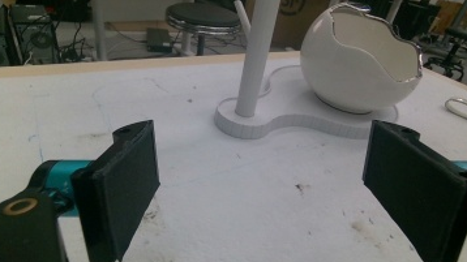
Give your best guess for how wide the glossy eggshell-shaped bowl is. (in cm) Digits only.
12.6
